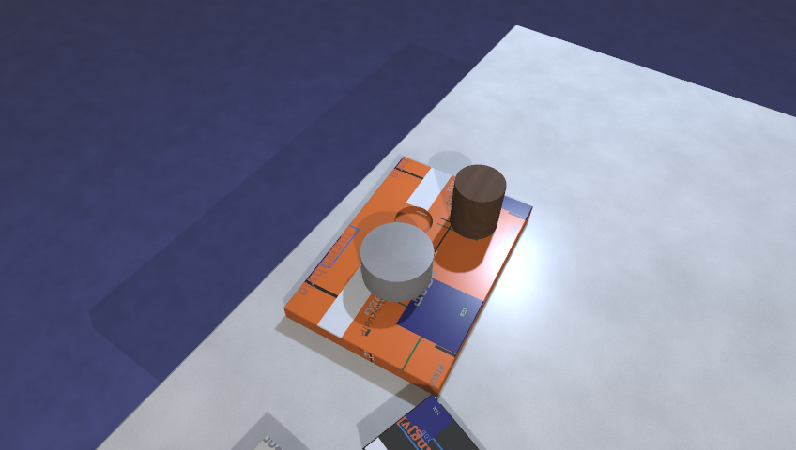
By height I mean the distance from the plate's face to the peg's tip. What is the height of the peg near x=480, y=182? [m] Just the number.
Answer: 0.04
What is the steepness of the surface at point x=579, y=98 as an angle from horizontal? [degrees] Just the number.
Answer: 0
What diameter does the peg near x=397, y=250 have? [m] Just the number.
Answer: 0.04
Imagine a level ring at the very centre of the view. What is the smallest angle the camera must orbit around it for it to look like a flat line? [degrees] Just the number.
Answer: 51
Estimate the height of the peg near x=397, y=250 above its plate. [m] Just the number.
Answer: 0.02
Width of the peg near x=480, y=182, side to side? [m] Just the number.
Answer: 0.03
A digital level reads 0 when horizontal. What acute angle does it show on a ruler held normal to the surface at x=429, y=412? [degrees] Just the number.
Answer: 90
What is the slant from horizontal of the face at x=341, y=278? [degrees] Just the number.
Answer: 0
